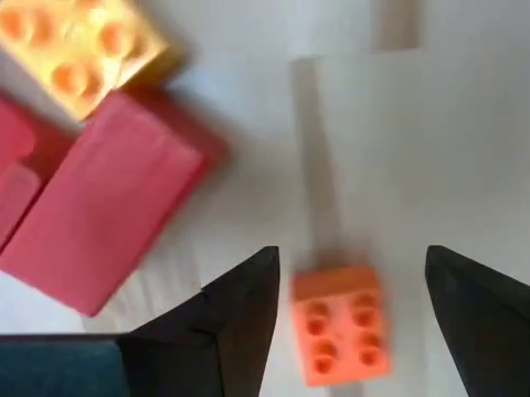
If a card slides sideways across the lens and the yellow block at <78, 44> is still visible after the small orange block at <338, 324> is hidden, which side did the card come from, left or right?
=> right
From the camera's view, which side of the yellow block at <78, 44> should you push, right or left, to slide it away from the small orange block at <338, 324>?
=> right
